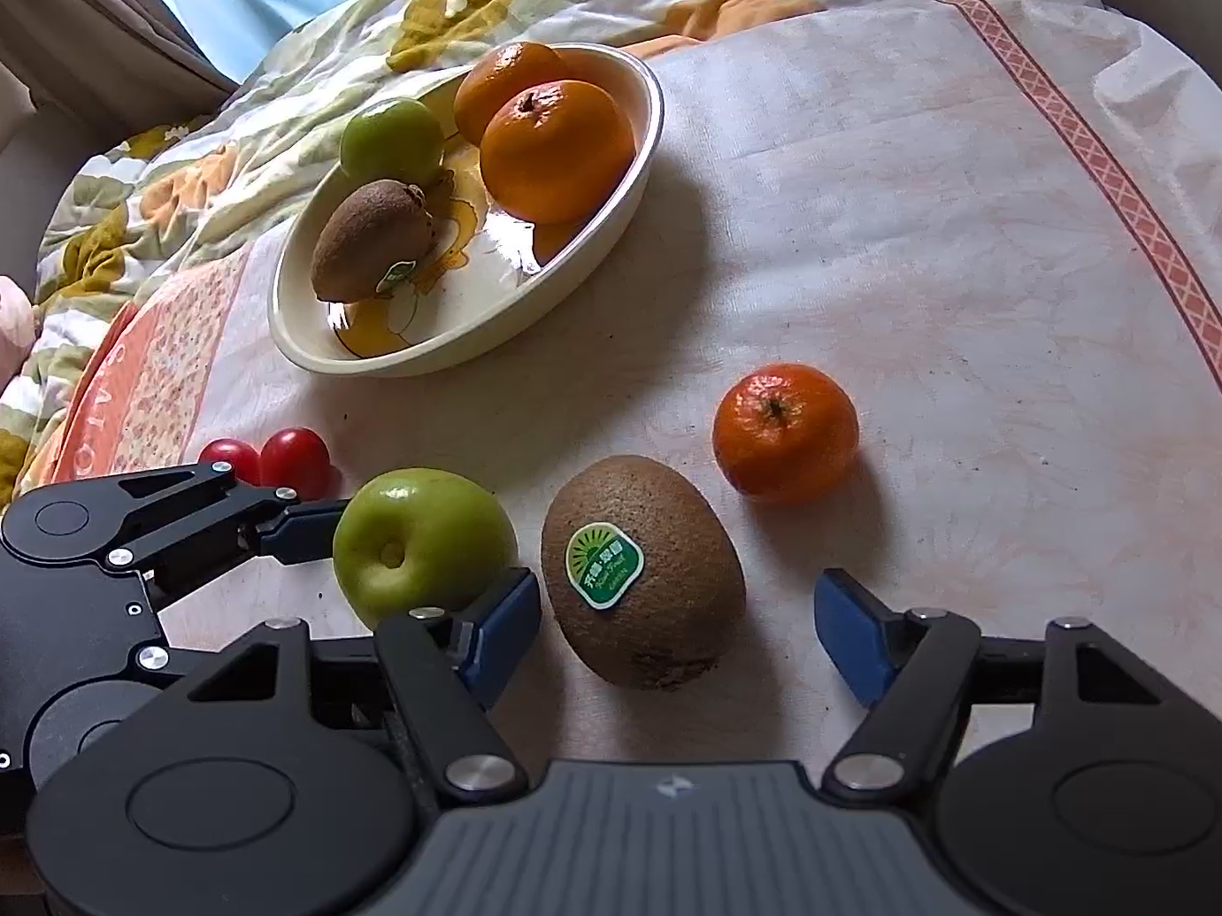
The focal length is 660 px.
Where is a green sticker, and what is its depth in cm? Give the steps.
Pixel: (600, 558)
Edges: (575, 589), (626, 535)
Size in the image = √((626 − 575)² + (589 − 535)²) = 74 px
Actual size ≈ 1.8 cm
Depth = focal length × actual size ÷ size in the image = 660 × 1.8 ÷ 74 = 16.1 cm
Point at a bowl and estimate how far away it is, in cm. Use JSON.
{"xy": [502, 273], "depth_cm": 25.8}
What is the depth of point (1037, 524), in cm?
15.9
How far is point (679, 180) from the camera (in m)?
0.26
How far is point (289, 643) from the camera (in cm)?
7.7
